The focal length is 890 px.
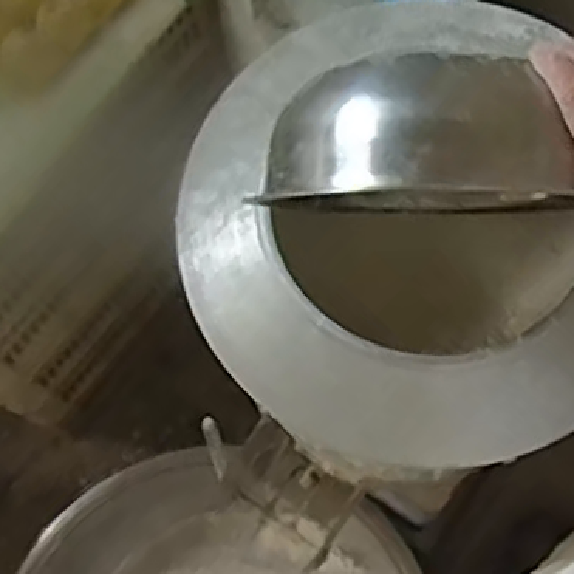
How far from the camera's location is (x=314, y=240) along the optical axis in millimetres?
788

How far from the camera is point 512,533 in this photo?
1295mm

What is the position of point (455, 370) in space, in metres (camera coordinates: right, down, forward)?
(0.110, 0.055, 0.568)

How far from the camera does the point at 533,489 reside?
128.4 centimetres

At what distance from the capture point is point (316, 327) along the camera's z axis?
589 mm

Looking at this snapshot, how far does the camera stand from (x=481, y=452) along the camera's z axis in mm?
572

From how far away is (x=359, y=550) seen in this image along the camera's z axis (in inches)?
48.50

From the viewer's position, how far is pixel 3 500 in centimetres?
138.6

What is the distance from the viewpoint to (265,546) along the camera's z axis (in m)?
1.262

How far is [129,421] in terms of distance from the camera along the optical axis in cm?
131.6

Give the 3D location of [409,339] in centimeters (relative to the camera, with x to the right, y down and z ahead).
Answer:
(11.0, 4.8, 78.6)

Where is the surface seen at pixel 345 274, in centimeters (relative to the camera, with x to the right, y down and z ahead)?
(5.4, -1.0, 79.1)

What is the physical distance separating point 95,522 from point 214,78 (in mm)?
603

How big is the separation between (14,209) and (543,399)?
532mm

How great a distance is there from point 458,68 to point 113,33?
501mm

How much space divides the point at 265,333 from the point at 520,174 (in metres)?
0.217

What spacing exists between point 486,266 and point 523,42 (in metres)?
0.200
